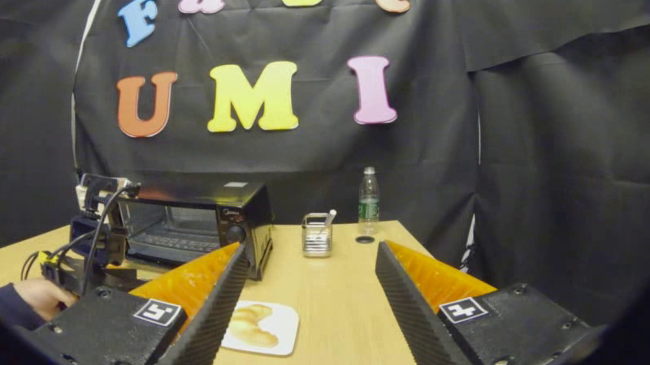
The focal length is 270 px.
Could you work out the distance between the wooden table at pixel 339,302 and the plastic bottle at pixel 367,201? 372 millimeters
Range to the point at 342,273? 556 millimeters
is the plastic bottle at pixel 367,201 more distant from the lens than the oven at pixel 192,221 yes
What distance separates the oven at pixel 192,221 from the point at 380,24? 1106 millimeters
